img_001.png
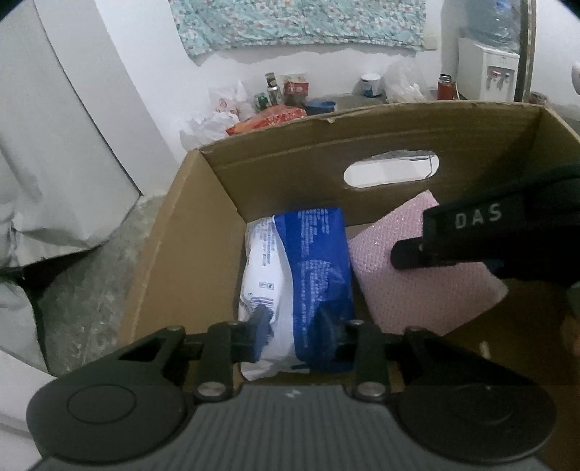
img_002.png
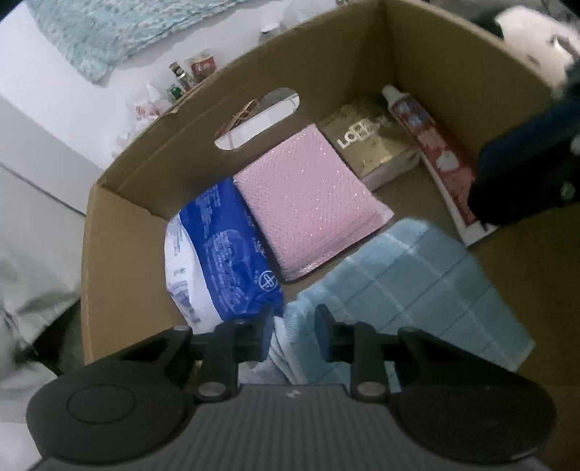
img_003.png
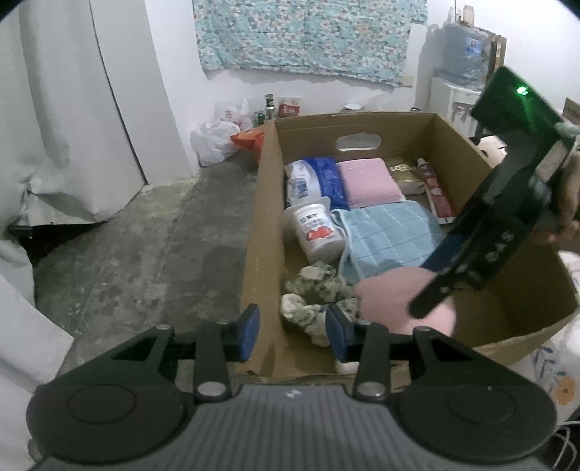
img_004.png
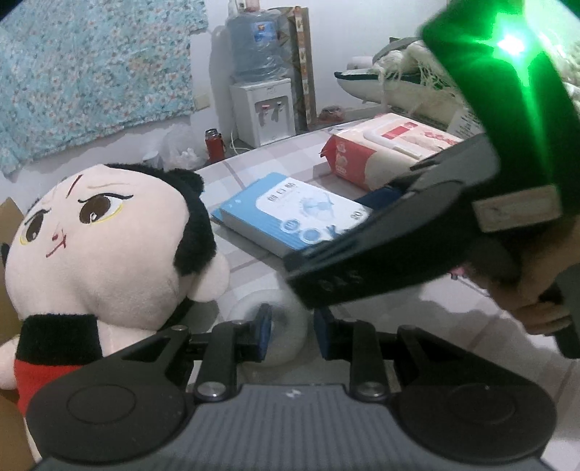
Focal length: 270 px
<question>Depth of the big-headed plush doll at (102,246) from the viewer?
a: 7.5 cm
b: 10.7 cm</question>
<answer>b</answer>
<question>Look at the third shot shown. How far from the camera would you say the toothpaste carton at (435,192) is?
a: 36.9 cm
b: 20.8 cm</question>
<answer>a</answer>
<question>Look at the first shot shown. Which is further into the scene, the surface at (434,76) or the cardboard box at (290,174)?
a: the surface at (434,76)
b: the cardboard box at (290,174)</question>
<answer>a</answer>
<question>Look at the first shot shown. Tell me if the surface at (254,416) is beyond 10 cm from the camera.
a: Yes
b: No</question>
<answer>b</answer>
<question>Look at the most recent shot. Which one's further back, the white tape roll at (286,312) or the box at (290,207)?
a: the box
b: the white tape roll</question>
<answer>a</answer>
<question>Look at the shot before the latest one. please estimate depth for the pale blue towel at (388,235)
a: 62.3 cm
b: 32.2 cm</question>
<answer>b</answer>
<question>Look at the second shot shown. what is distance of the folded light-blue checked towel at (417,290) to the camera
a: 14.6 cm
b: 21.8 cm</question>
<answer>a</answer>
